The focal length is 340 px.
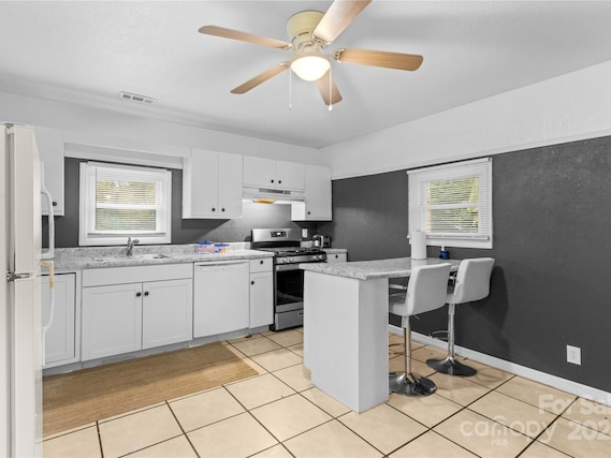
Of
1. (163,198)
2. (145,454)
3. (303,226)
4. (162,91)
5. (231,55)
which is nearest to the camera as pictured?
(145,454)

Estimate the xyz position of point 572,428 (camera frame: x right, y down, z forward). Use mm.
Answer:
(1663, 1242, 2132)

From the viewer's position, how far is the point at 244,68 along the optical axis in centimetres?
262

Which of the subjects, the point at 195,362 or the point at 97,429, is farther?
the point at 195,362

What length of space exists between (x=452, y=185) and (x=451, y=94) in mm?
876

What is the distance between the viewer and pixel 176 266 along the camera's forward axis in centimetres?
338

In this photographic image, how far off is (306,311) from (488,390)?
150 cm

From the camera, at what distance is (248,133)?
4.38 m

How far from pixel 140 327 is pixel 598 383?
3.72 m

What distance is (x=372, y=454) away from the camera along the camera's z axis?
187 centimetres

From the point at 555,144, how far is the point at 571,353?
5.31 ft

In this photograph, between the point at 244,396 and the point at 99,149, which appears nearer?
the point at 244,396

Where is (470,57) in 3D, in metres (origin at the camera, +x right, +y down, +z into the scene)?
(1.18, -1.23, 2.44)

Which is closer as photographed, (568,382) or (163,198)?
(568,382)

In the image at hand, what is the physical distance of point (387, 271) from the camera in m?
2.37

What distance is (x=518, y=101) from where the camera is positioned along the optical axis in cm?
294

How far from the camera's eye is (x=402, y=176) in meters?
3.98

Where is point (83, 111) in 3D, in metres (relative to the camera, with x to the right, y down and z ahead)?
(-2.21, -1.17, 3.41)

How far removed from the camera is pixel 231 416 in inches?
88.4

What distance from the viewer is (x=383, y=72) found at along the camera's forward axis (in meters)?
2.68

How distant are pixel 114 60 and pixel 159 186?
5.30 feet

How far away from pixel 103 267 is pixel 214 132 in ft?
6.80

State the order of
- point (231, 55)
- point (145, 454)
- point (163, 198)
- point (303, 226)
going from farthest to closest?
1. point (303, 226)
2. point (163, 198)
3. point (231, 55)
4. point (145, 454)
